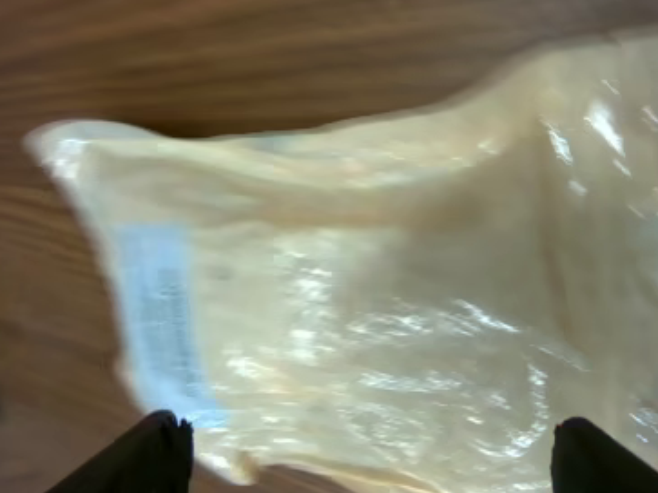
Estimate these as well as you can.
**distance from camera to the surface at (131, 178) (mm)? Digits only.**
212

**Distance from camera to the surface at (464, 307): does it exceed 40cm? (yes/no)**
No.

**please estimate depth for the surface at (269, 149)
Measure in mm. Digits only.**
184

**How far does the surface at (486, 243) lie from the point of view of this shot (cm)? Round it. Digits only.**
16

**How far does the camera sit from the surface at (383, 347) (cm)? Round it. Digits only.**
18

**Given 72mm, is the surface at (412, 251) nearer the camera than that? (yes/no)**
No.

